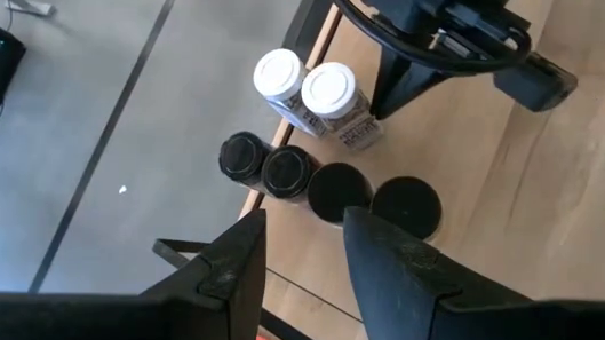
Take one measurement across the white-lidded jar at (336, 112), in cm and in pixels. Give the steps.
Real size ~ 3.9 cm
Edge pixels: (324, 124), (359, 91)
Size in the image = sqrt((359 - 324)**2 + (124 - 91)**2) = 48 px
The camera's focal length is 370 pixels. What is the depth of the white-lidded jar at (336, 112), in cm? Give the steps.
Depth = focal length * real size / size in the image = 370 * 3.9 / 48 = 30.1 cm
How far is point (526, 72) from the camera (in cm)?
20.6
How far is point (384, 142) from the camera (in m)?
0.369
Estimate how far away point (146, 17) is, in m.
2.009
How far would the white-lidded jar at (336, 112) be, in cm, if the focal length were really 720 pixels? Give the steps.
Depth = focal length * real size / size in the image = 720 * 3.9 / 48 = 58.5 cm
